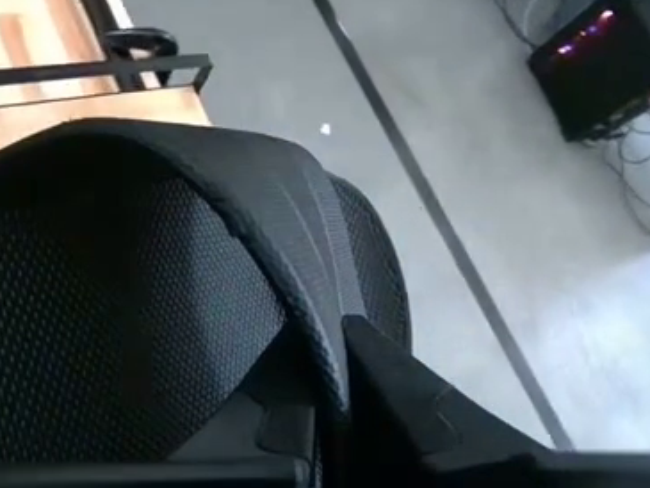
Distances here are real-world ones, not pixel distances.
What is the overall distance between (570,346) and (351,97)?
121.3 cm

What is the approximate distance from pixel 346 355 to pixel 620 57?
2902 mm

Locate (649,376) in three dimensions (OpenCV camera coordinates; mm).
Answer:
(1246, 514, 2338)

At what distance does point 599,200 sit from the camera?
2.687 meters

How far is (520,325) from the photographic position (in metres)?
2.092

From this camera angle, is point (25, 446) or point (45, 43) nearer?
point (25, 446)

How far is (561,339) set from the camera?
2.176 m

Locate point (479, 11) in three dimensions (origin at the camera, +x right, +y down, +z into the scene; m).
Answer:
(0.754, -1.144, 2.904)

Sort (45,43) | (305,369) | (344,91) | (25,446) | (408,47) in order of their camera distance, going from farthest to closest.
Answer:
(408,47), (344,91), (45,43), (25,446), (305,369)

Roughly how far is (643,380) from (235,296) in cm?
255.4

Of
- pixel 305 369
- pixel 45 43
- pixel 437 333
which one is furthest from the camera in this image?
pixel 437 333

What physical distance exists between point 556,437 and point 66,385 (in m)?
2.094

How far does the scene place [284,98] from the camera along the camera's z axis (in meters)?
1.976

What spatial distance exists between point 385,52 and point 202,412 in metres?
2.395

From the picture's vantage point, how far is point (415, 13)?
260.5 cm

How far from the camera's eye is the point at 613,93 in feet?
8.565

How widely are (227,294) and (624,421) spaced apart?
2.386 meters

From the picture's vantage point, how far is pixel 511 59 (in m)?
2.850

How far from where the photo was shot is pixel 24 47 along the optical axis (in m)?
0.549

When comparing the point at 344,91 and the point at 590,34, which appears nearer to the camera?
the point at 344,91

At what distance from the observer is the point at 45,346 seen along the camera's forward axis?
0.381ft

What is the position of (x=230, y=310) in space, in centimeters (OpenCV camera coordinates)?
(-2.3, 1.6, 13.7)

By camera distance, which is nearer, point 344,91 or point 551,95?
point 344,91
